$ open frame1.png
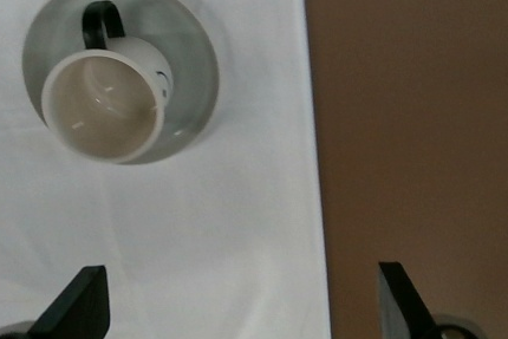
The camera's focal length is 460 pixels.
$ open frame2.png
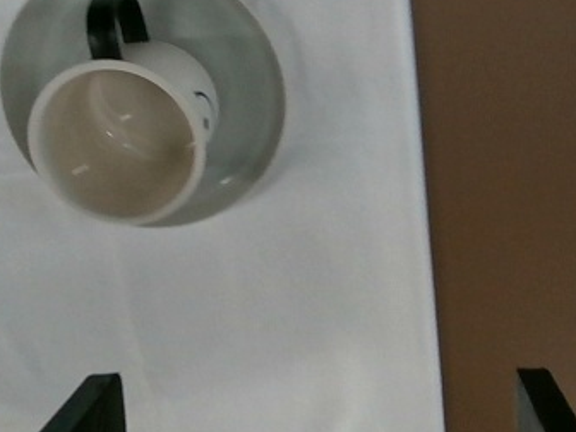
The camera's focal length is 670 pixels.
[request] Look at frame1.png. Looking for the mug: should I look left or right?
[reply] Left
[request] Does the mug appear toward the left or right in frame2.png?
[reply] Left
